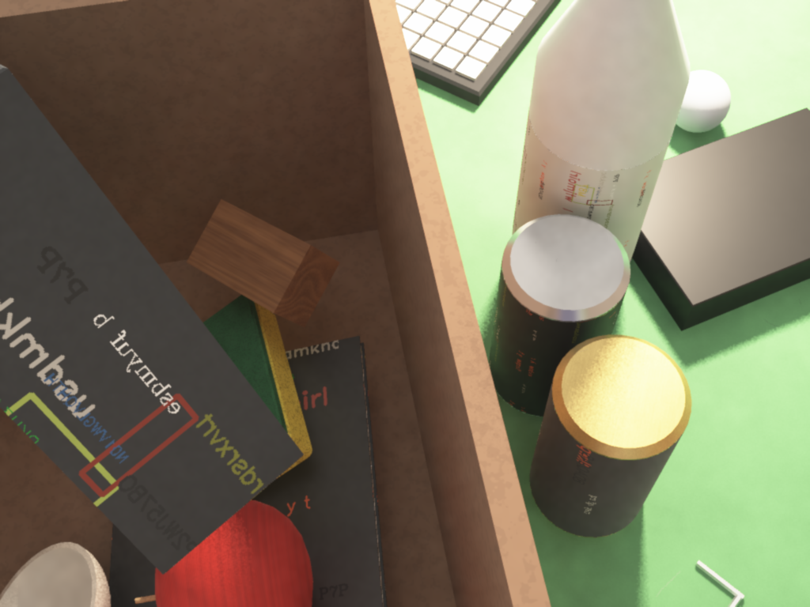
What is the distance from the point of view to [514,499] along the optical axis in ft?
1.111

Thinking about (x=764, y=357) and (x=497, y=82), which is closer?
(x=764, y=357)

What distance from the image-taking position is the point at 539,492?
1.789ft

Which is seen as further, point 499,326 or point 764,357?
point 764,357

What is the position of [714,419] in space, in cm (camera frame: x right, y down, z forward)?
(18.6, 6.9, 59.3)

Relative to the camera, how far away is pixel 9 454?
58.3cm

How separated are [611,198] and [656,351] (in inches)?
3.56

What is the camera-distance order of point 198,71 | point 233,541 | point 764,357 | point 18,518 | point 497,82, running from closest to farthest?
point 233,541 → point 198,71 → point 18,518 → point 764,357 → point 497,82

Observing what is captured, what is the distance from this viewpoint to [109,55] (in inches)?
19.52

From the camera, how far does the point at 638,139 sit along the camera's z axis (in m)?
0.483

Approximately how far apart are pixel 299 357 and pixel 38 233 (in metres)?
0.288

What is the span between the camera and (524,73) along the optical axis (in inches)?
29.15

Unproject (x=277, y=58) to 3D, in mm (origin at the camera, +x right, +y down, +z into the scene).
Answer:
(-67, -128, 518)

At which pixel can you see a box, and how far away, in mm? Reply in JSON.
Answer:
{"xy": [730, 221], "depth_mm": 630}

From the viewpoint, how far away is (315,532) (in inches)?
20.15

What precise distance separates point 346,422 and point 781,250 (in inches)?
11.63

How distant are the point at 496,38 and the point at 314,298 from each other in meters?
0.298

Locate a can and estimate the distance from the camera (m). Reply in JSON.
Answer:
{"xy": [607, 433], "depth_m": 0.457}

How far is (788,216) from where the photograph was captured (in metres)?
0.631
